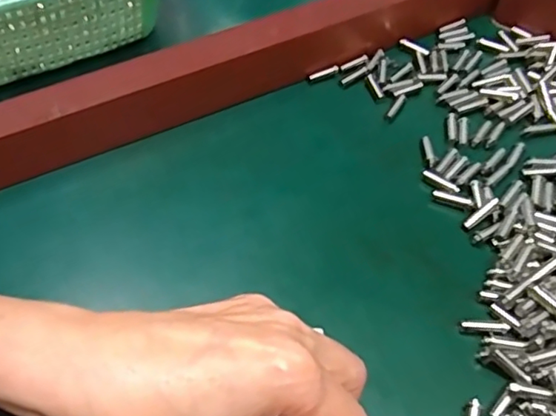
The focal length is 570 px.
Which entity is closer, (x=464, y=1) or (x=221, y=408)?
(x=221, y=408)

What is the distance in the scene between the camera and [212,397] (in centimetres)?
17.5

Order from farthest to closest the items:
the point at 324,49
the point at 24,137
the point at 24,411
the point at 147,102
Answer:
the point at 324,49 > the point at 147,102 > the point at 24,137 > the point at 24,411

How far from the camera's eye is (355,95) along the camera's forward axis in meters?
0.370

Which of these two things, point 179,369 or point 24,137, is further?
point 24,137

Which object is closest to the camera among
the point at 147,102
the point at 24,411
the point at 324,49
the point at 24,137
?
the point at 24,411

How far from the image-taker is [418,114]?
0.362 metres

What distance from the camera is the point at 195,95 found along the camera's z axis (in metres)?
0.332

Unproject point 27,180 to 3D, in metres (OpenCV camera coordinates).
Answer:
(-0.145, -0.016, 0.310)

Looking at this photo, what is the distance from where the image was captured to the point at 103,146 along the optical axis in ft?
1.066

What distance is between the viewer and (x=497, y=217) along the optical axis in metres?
0.310

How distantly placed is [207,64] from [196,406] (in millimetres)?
211

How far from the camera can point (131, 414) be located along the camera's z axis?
0.562 ft

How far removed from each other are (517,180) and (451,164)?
0.114ft

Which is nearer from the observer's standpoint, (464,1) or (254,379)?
(254,379)

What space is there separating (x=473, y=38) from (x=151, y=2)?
0.712 ft

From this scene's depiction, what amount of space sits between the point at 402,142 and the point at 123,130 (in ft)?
0.539

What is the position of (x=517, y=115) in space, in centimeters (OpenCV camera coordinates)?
(13.9, -5.5, 35.9)

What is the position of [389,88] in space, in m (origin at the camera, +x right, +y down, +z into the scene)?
(0.068, -0.075, 0.370)

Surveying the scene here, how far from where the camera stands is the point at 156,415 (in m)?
0.172

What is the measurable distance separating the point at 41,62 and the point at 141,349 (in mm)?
243

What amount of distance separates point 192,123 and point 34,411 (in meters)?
0.215

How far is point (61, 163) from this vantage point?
31.7 cm
